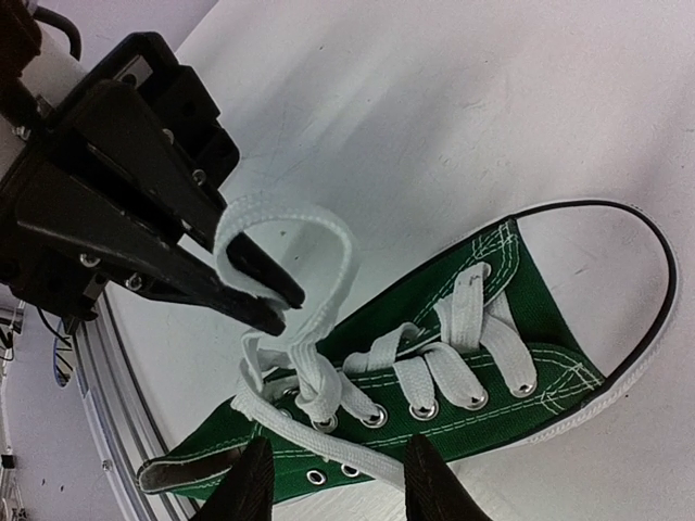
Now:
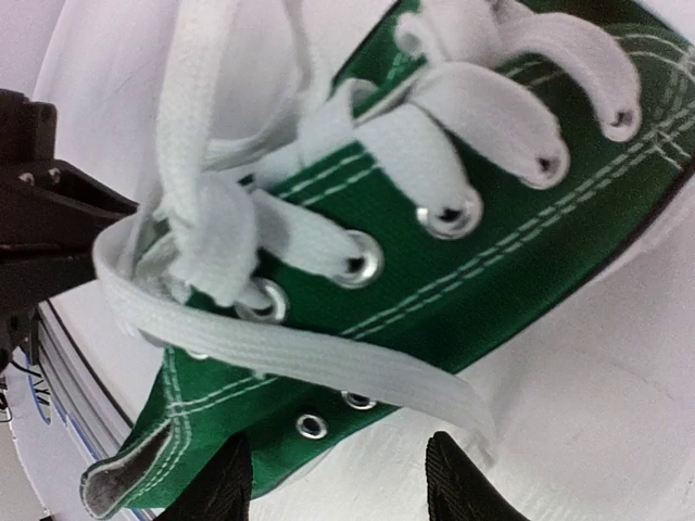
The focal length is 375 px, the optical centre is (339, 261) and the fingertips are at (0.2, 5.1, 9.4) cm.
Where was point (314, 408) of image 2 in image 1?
[322, 470]
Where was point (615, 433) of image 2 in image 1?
out of view
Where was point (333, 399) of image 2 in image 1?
[339, 466]
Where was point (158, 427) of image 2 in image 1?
[219, 449]
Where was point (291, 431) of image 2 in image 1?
[303, 477]
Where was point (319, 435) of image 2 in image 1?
[319, 483]
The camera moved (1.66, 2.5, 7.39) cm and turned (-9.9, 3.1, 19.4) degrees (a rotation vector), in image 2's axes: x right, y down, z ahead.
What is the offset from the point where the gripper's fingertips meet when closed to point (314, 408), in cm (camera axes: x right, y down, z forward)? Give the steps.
Match in image 1: (322, 470)
Lens distortion: too large to triangulate
Estimated depth ≈ 8.1 cm
Right of the camera ≈ -0.6 cm
Down from the camera ≈ 3.4 cm
Offset = (right, down, depth) - fingertips = (-0.6, 3.4, 8.1) - (0.2, 5.1, 9.4) = (-0.8, -1.7, -1.3) cm
Between the fingers? no
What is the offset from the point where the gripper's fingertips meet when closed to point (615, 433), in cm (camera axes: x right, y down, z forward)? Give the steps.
Match in image 1: out of view, so can't triangulate
Estimated depth ≈ 8.0 cm
Right of the camera ≈ 8.0 cm
Down from the camera ≈ 5.0 cm
Offset = (right, down, depth) - fingertips = (8.0, 5.0, 8.0) - (0.2, 5.1, 9.4) = (7.8, -0.1, -1.4) cm
Between the fingers? no
